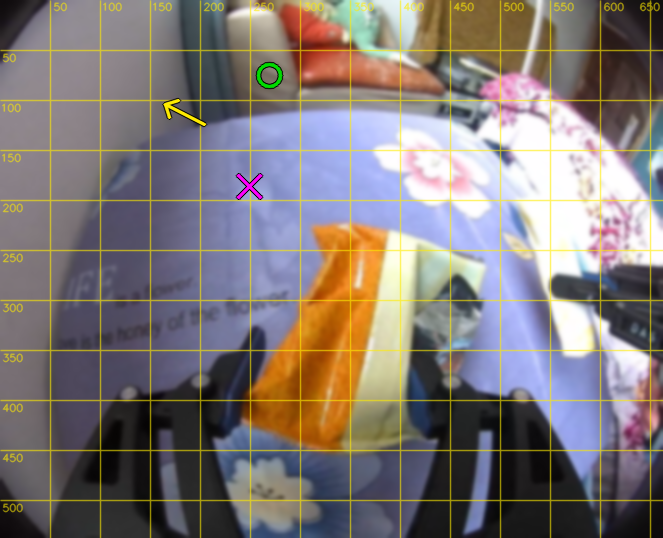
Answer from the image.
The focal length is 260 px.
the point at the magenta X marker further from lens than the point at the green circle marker Nope.
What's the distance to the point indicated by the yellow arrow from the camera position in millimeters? 467
